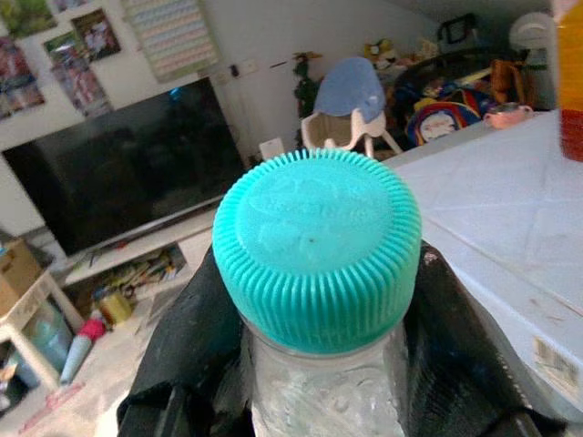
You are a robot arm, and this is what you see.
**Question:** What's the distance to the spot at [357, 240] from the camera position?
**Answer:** 60 mm

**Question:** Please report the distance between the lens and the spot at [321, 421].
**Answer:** 83 mm

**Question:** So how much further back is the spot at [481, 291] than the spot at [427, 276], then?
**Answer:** 220 mm

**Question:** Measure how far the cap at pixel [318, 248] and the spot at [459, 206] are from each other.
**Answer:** 414 mm

